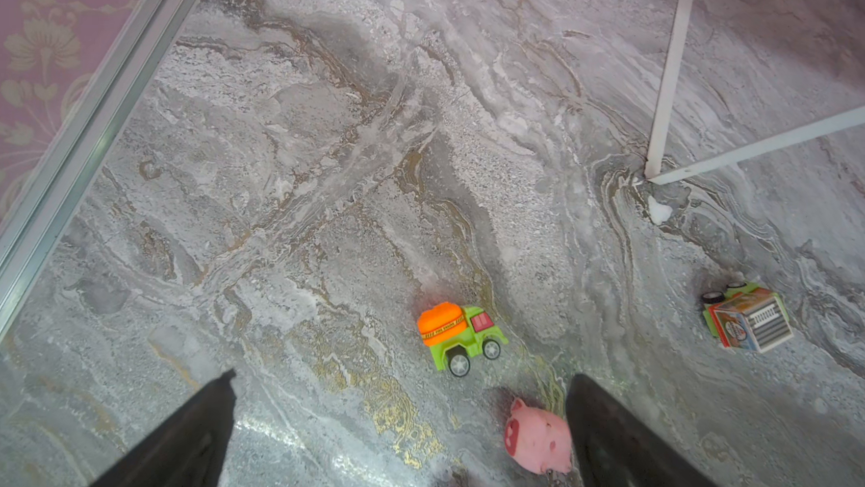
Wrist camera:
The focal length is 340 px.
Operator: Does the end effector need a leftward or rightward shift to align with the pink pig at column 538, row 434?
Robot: right
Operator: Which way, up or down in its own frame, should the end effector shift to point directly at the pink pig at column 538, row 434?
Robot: down
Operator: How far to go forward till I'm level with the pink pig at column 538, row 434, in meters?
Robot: 0.060 meters
